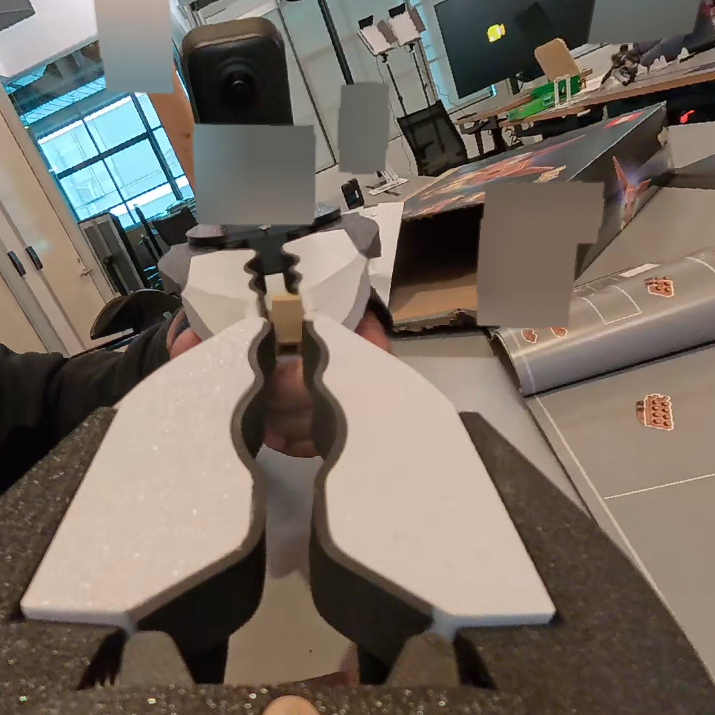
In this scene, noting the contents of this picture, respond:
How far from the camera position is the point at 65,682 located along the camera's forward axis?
0.052 metres

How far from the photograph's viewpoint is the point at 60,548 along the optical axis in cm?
6.5

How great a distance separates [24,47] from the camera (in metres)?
3.754

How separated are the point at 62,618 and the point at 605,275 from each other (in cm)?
45.1

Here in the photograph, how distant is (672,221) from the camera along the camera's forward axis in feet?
1.632

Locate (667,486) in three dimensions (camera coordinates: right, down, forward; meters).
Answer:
(0.117, 0.051, 0.226)

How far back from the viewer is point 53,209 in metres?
3.920

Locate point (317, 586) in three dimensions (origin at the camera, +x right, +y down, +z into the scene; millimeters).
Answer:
(-6, 33, 76)

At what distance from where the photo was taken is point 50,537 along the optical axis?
0.219 feet

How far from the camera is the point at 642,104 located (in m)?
2.858

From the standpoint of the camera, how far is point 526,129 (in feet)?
13.598

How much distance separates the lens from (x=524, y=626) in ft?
0.217

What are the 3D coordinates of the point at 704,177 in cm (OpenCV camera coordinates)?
(33.0, -17.4, 57.5)

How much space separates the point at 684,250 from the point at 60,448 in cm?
45.9
